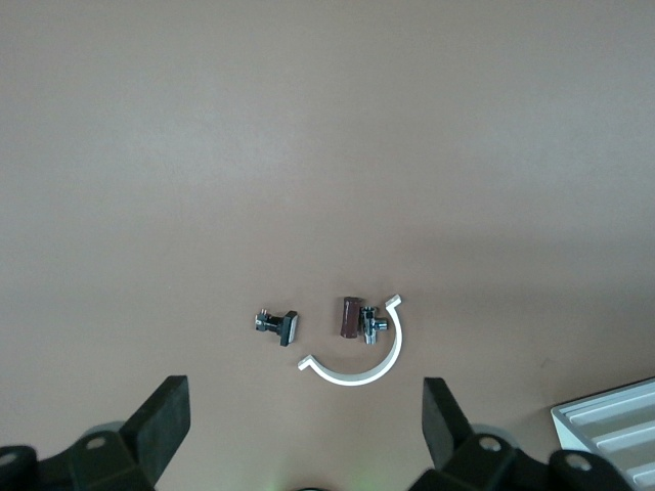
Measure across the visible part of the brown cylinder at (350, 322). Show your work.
Real span ≈ 6.4 cm
Edge pixels: (349, 338), (353, 298)
Span in the image = √((353 - 349)² + (338 - 298)²) = 40 px
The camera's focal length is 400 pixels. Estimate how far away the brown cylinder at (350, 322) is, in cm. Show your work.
Distance = focal length × real span / span in the image = 400 × 6.4 / 40 = 64.0 cm
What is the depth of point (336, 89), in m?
0.591
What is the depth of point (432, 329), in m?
0.647
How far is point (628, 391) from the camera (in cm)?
64.1
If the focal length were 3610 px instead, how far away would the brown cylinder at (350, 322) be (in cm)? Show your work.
Distance = focal length × real span / span in the image = 3610 × 6.4 / 40 = 577.6 cm
